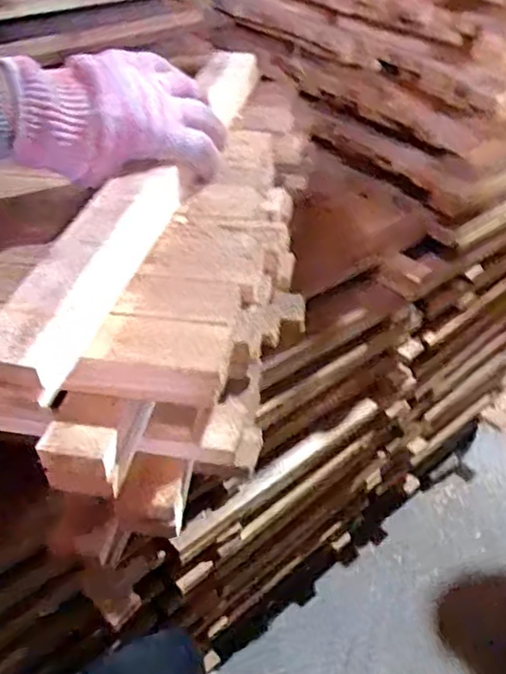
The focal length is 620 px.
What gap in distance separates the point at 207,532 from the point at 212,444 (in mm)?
433

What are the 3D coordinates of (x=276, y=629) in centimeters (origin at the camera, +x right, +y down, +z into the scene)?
(4.7, 59.4, 126.2)

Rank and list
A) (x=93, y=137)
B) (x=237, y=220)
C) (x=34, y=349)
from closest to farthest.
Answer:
(x=34, y=349), (x=93, y=137), (x=237, y=220)

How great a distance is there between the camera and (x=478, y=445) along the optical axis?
162.4 centimetres

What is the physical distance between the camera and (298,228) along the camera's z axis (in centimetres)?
83.6

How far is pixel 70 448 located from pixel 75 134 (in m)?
0.219

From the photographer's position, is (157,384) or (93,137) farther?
(93,137)

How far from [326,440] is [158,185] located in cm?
56.5

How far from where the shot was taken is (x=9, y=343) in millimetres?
322

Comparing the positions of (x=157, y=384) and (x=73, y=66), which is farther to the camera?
(x=73, y=66)

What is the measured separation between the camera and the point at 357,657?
1224 millimetres

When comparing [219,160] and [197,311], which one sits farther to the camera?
[219,160]

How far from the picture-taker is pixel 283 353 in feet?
2.508

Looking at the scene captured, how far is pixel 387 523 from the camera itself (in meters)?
1.438

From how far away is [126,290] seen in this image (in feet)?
1.357

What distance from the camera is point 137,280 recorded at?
424 millimetres

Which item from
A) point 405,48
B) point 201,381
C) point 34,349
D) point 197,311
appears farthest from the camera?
point 405,48

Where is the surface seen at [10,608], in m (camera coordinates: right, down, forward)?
(-0.244, 0.274, 0.631)

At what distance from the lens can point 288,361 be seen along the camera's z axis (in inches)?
30.70

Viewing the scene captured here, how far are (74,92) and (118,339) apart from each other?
189 mm

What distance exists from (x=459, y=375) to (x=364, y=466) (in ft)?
0.948

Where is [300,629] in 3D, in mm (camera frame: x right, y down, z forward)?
(96, 594, 1260)

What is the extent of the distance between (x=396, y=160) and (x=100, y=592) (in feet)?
2.404
